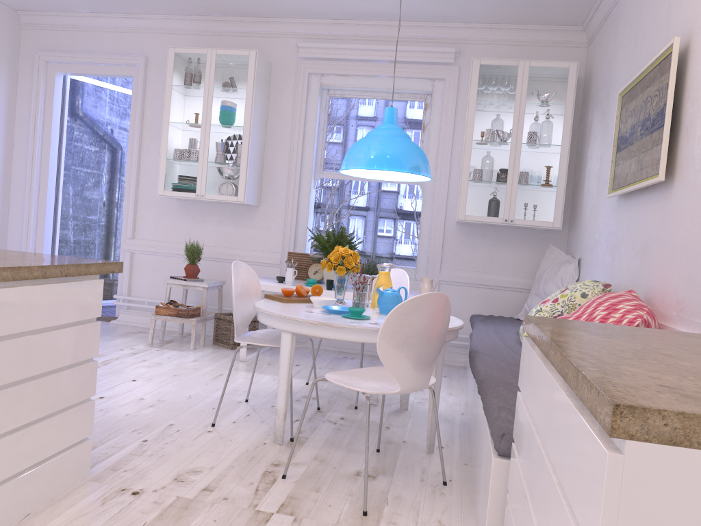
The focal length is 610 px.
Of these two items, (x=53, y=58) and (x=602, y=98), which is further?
(x=53, y=58)

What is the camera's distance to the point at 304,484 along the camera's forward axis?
8.17 feet

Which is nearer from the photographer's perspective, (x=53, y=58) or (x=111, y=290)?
(x=53, y=58)

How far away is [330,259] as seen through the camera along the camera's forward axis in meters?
3.52

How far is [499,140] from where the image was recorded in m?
4.84

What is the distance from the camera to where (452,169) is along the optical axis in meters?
5.30

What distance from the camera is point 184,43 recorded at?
5.70 m

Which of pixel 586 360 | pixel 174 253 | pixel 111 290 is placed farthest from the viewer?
pixel 111 290

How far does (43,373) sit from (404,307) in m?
1.30

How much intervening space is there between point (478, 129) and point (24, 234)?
446 cm

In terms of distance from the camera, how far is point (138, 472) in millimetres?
2466

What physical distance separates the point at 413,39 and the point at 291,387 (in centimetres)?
356

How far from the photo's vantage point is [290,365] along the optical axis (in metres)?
2.90

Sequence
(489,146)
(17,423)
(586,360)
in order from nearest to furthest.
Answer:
(586,360), (17,423), (489,146)

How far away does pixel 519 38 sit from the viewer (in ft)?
16.9

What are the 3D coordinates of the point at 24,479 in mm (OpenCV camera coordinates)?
(-1083, 719, 2015)

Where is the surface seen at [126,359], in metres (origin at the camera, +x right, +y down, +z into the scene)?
(-1.62, 0.70, 4.41)

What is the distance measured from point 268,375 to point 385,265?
1.40 metres

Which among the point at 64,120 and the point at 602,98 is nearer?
the point at 602,98

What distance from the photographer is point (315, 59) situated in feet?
18.0

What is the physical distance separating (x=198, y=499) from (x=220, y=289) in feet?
10.8

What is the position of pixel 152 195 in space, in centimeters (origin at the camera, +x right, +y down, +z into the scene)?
(-189, -64, 579)

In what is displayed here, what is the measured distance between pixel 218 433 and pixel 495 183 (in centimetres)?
298
